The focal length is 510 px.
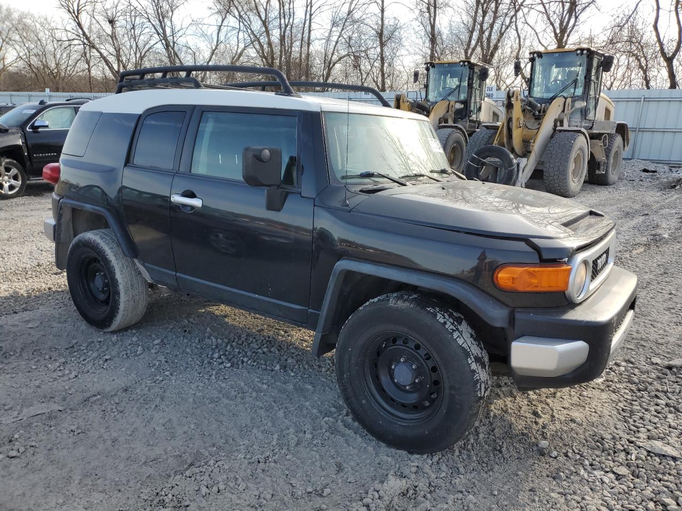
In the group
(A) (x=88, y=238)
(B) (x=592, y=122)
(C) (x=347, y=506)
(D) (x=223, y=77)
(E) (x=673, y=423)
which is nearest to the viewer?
(C) (x=347, y=506)

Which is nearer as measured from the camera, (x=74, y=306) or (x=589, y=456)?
(x=589, y=456)

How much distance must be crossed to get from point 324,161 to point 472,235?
1.02 metres

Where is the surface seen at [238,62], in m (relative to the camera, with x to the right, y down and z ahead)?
(-5.68, -10.69, 28.48)

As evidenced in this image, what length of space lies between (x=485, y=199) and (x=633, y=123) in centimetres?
1848

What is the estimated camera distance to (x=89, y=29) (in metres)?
32.1

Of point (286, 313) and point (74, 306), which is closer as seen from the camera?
point (286, 313)

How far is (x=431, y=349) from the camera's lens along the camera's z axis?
2.67m

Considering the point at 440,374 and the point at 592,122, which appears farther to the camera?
the point at 592,122

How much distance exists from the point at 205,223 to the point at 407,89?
27332mm

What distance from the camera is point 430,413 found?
2771mm

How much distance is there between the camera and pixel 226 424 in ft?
10.3

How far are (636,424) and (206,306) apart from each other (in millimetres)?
3647

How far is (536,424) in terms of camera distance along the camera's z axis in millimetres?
3182

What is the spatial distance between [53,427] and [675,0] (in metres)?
31.2

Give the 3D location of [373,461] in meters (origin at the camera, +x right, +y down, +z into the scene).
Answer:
(0.18, 1.13, 2.82)

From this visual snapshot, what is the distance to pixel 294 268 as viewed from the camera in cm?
318

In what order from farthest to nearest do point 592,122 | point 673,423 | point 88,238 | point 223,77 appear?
1. point 223,77
2. point 592,122
3. point 88,238
4. point 673,423

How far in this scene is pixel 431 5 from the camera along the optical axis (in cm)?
2781

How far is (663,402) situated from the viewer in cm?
340

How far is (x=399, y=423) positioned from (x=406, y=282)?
0.79 meters

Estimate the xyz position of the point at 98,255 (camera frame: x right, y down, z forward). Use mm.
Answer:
(-1944, 2, 4133)

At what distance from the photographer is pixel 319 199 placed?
304cm
